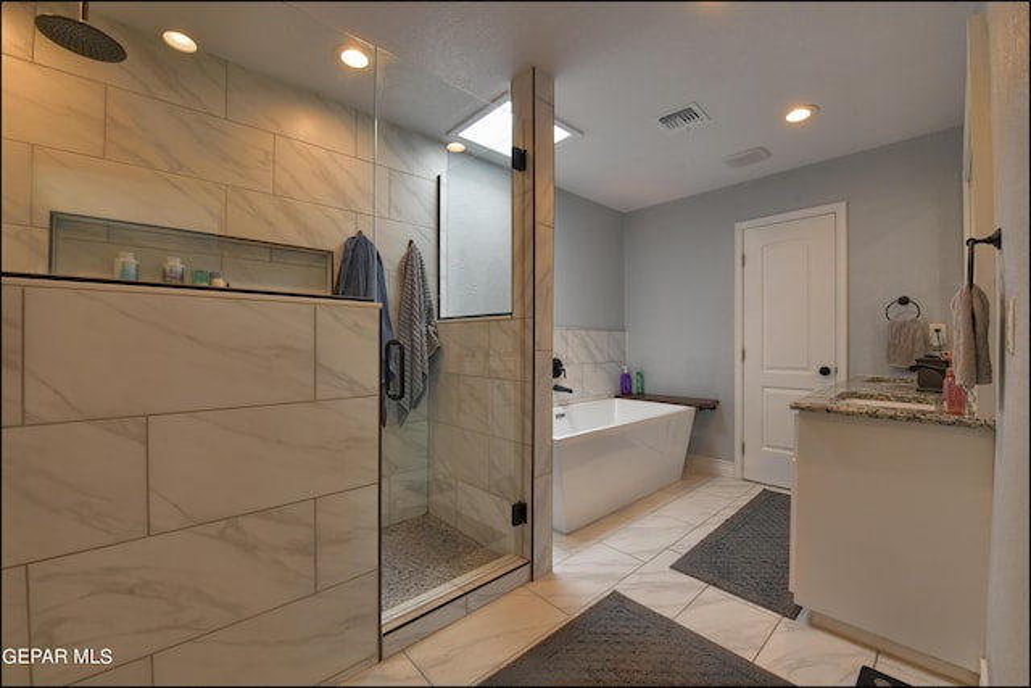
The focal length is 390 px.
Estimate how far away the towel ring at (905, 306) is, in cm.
255.5
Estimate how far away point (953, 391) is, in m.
1.449
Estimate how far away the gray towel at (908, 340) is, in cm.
250.2
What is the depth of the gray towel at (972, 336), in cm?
119.7
